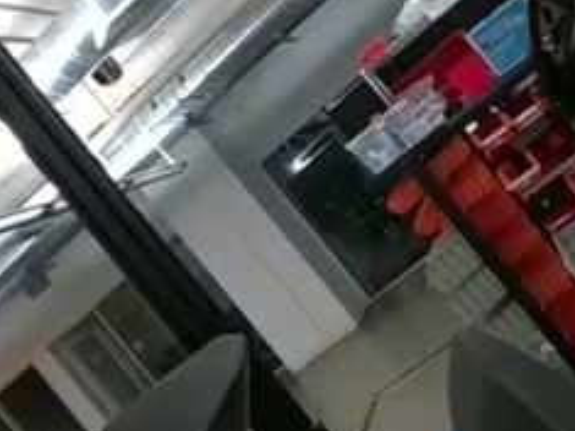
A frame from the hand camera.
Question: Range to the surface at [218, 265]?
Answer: 20 feet

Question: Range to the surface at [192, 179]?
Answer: 20 feet

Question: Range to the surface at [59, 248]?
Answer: 18 feet

